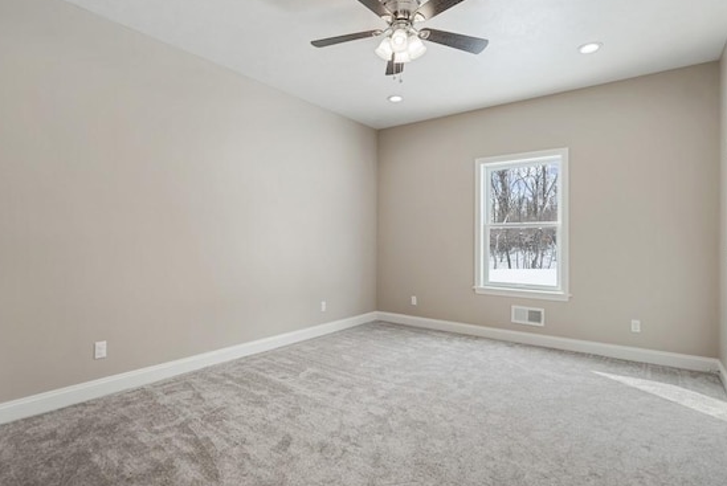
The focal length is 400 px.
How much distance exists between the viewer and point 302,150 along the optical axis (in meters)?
4.78

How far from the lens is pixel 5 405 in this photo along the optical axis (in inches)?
101

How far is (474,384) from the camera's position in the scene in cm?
331

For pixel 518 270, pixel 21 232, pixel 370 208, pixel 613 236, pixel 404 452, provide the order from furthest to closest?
pixel 370 208 > pixel 518 270 > pixel 613 236 > pixel 21 232 > pixel 404 452

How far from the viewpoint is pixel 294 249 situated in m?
4.69

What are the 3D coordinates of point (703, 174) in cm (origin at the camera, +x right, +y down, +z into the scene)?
(312, -63, 368)

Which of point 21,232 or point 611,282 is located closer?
point 21,232

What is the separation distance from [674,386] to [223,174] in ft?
14.4

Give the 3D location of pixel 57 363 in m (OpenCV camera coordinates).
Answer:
(-2.14, 0.84, 2.80)

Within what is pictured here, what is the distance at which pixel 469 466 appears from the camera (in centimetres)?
210

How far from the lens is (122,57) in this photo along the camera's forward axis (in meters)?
3.14

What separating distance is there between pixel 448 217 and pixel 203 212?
3.05m

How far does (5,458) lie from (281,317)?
2.58 m

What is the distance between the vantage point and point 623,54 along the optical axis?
139 inches

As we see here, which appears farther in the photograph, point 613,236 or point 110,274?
point 613,236

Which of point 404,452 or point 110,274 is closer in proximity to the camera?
point 404,452

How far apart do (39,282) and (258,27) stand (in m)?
2.43

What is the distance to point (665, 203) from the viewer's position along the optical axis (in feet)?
12.6

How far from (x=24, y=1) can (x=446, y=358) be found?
437cm

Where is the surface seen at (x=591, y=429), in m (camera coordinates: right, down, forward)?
(1.43, 1.18, 2.53)

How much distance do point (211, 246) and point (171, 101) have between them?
133cm

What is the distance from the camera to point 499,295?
16.0 ft

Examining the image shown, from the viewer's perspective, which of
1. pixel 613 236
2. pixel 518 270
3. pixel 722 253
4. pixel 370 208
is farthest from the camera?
pixel 370 208
